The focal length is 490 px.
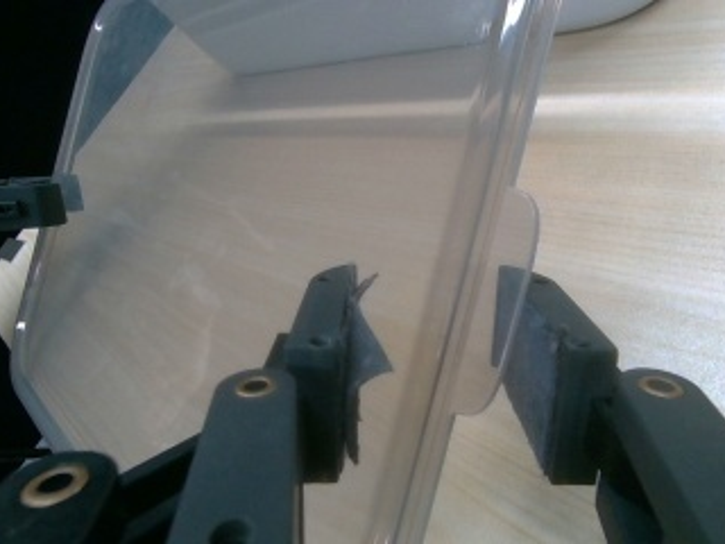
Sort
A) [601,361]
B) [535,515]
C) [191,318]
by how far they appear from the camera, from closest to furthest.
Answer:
[601,361] < [535,515] < [191,318]

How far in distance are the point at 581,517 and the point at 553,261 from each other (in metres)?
0.07

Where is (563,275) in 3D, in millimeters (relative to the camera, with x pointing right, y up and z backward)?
(57, -1, -139)

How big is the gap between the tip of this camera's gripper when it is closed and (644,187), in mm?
78

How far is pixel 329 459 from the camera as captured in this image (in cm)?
7.8

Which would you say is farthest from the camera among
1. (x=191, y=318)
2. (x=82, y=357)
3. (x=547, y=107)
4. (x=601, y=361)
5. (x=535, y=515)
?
(x=82, y=357)

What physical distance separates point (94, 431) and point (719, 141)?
27.3cm

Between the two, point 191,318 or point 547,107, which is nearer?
point 547,107

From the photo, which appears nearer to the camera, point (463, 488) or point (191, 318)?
point (463, 488)

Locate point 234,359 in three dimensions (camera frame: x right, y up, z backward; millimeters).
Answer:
(-53, -36, -205)

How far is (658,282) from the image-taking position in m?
0.12

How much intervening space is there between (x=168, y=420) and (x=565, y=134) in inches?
7.48

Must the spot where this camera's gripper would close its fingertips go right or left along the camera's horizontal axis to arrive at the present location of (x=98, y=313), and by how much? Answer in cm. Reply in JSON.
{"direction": "left", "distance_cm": 16.6}

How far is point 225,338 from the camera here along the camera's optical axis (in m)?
0.21

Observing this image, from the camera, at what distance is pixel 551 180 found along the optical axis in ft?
0.51

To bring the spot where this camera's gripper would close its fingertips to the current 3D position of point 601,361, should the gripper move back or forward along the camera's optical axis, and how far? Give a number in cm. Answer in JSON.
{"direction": "back", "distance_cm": 4.2}

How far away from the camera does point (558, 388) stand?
72 millimetres

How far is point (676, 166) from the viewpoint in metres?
0.13

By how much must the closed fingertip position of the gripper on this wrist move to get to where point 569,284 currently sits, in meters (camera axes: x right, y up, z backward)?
(0.045, 0.003, -0.024)

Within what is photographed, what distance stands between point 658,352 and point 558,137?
7.9 centimetres

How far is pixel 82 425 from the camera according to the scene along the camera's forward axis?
0.24 metres

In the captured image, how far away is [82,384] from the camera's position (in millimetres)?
263

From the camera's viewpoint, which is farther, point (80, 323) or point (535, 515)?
point (80, 323)

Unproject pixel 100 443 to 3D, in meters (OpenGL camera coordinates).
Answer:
(-0.120, -0.079, -0.230)

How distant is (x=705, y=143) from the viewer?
131 mm

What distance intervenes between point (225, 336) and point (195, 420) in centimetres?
3.6

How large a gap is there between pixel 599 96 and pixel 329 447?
0.477 ft
